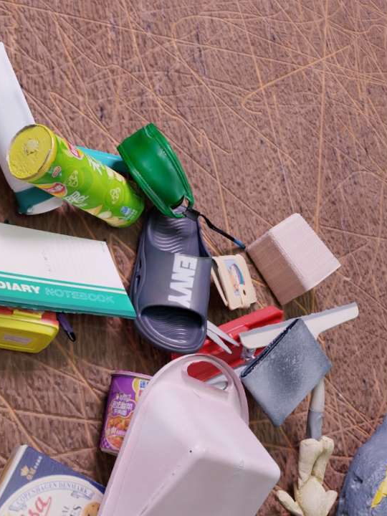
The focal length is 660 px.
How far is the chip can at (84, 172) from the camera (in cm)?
87.0
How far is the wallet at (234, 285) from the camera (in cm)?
98.9
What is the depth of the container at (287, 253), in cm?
105.1
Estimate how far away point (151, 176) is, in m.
0.923
